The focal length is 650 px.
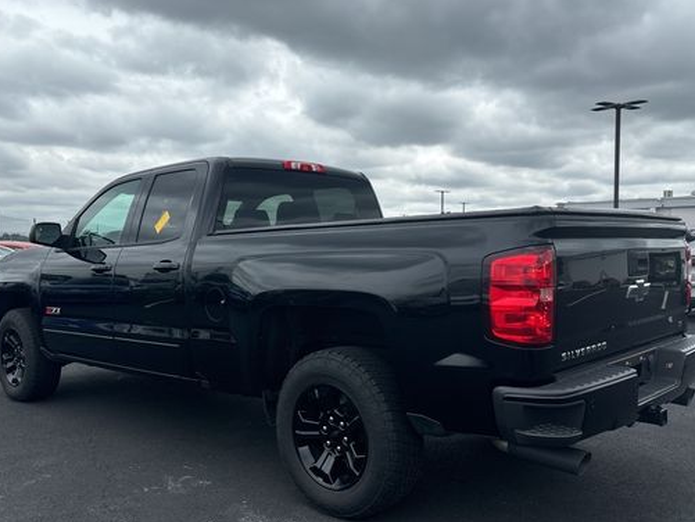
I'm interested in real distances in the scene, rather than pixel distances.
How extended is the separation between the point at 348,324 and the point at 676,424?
307 centimetres

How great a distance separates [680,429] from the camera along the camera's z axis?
4858 millimetres

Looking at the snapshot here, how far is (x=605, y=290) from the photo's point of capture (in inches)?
123

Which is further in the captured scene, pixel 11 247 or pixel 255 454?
pixel 11 247

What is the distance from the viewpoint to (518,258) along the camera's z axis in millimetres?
2737

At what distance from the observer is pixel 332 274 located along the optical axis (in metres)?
3.29

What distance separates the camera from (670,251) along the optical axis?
3814 millimetres

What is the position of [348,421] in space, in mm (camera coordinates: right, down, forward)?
(6, 818, 3336)

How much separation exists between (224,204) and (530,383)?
7.70 feet

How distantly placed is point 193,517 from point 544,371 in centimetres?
193

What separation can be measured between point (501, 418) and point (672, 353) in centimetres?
134

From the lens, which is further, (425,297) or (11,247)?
(11,247)

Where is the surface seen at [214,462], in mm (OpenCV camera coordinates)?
(-852, 1290, 4166)

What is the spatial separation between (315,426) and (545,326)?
4.49 feet

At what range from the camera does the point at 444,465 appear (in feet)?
13.6

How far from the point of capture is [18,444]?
14.8 feet

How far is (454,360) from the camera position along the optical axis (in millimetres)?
2885

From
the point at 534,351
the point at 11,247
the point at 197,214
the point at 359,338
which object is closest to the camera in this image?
the point at 534,351

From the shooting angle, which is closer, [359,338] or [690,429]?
[359,338]

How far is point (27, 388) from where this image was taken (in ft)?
18.1

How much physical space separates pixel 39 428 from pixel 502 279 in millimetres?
3866

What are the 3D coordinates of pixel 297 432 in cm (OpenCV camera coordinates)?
(-27, 92, 349)

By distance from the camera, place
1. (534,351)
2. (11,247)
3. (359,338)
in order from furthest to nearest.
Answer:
(11,247)
(359,338)
(534,351)
